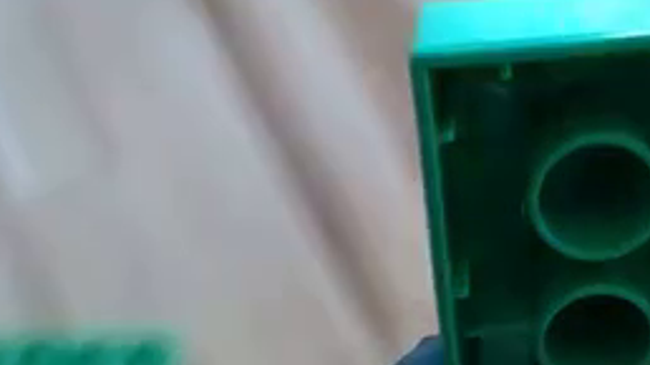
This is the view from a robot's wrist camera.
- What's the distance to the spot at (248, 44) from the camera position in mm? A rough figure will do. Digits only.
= 359
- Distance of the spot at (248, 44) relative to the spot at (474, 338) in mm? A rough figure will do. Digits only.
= 285
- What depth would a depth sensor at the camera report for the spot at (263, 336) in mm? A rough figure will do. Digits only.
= 304
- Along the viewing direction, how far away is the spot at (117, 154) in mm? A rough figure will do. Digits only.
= 333
